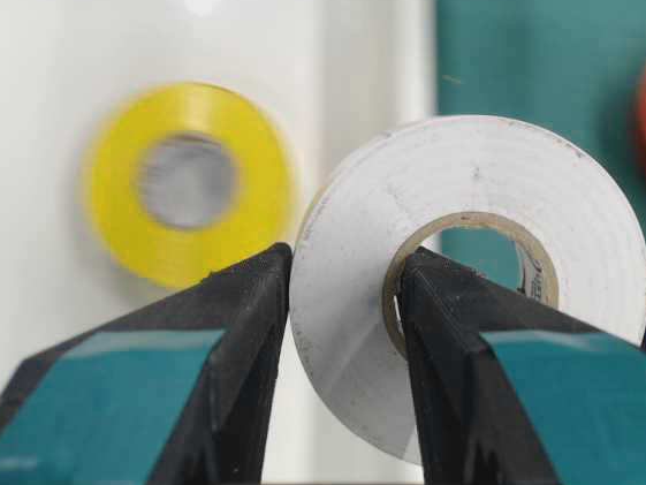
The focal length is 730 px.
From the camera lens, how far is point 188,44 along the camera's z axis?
0.297 meters

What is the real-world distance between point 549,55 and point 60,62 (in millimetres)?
196

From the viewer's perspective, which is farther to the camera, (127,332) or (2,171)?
(2,171)

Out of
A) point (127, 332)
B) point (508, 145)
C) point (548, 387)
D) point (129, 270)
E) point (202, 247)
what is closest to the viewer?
point (548, 387)

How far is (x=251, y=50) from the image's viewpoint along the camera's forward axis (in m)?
0.295

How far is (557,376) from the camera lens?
0.249ft

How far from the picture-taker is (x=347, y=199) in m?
0.128

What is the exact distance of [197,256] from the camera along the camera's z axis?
0.254m

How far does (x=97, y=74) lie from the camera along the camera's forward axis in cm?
29.5

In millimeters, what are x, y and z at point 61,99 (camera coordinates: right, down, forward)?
(-105, -57, 293)

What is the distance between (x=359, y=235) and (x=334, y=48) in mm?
179

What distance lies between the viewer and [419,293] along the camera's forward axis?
11.2 centimetres

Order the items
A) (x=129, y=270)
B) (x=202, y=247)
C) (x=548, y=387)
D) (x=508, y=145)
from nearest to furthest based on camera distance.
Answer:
1. (x=548, y=387)
2. (x=508, y=145)
3. (x=202, y=247)
4. (x=129, y=270)

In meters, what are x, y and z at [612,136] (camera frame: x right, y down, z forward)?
(0.110, -0.040, 0.279)

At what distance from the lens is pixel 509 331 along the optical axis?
88mm

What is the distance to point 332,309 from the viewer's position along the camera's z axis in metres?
0.132

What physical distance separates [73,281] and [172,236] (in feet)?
0.162

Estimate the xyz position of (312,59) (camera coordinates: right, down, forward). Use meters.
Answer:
(-0.004, -0.073, 0.293)

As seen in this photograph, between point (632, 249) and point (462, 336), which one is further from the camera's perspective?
point (632, 249)

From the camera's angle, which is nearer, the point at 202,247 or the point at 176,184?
the point at 202,247

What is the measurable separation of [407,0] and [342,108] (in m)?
0.050

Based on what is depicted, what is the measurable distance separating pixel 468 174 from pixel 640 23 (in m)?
0.204

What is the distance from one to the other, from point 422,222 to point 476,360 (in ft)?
0.163
